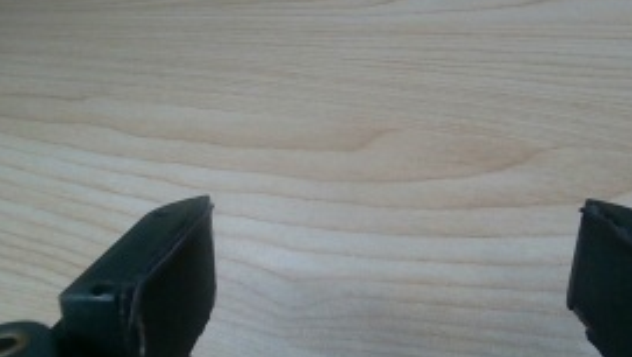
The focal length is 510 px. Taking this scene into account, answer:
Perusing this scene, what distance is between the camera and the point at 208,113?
0.670 ft

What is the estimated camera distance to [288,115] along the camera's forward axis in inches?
7.70

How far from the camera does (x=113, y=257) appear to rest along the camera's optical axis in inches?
2.97

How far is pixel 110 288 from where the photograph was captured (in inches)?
2.63

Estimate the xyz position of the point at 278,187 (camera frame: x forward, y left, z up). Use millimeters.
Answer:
(169, 12, -3)

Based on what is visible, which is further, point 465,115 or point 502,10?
point 502,10

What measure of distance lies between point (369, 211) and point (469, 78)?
75mm

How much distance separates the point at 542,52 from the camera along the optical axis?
7.80 inches

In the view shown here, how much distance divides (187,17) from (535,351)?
0.738 ft

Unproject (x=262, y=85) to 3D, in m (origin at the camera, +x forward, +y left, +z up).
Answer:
(0.212, 0.022, 0.038)

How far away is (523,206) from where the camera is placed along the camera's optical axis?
0.148 metres

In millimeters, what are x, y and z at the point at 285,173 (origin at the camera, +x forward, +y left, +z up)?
(173, 10, 1)

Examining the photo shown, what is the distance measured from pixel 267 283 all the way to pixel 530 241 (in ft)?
0.247

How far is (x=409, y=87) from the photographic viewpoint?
0.196m

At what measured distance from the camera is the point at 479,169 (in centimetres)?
16.1

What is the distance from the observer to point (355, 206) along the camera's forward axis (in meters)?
0.158

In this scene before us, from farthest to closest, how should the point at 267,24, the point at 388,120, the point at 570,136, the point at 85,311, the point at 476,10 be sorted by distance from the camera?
the point at 267,24 → the point at 476,10 → the point at 388,120 → the point at 570,136 → the point at 85,311

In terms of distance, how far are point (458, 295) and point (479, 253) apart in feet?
0.050

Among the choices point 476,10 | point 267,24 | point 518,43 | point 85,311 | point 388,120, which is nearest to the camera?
point 85,311

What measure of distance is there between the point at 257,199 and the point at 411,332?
0.223ft

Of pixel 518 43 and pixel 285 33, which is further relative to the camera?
pixel 285 33
